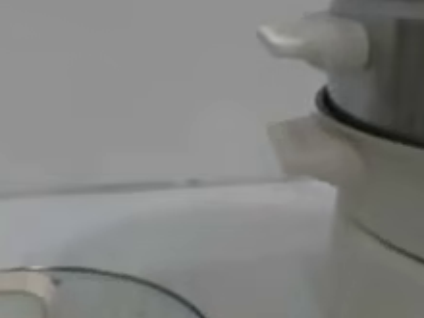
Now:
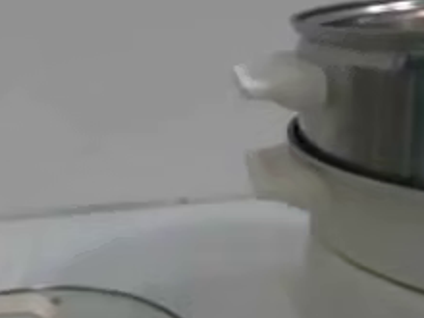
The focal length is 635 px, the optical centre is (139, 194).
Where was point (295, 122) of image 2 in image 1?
[325, 91]
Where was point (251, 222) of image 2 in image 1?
[266, 207]
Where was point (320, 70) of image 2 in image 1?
[360, 26]
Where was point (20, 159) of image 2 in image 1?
[23, 133]
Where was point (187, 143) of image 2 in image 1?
[200, 122]
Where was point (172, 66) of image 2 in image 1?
[187, 39]
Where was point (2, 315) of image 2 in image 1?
out of view
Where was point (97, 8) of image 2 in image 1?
out of view
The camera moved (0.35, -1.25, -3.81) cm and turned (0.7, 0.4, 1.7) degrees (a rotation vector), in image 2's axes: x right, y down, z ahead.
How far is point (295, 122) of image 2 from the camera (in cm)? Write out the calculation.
In image 1: (325, 91)
Lens distortion: small
With the camera's turn undone = (325, 91) rotated by (-0.7, -0.4, -1.7) degrees = (317, 94)
Parallax in y = 94 − 122 = -28 px
Pixels from centre = 94 − 194 = -100 px
Depth = (focal length × move down − pixels from centre × move ahead) ÷ parallax = (635 × (-1.25) − (-100) × (-3.81)) ÷ (-28) = (-793.75 − 381) ÷ (-28) = -1174.75 ÷ (-28) = 42.0 cm
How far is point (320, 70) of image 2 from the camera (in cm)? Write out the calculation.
In image 1: (360, 26)
Lens distortion: small
With the camera's turn undone = (360, 26) rotated by (-0.7, -0.4, -1.7) degrees = (349, 28)
Parallax in y = 28 − 70 = -42 px
Pixels from centre = 28 − 194 = -166 px
Depth = (focal length × move down − pixels from centre × move ahead) ÷ parallax = (635 × (-1.25) − (-166) × (-3.81)) ÷ (-42) = (-793.75 − 632.46) ÷ (-42) = -1426.21 ÷ (-42) = 34.0 cm
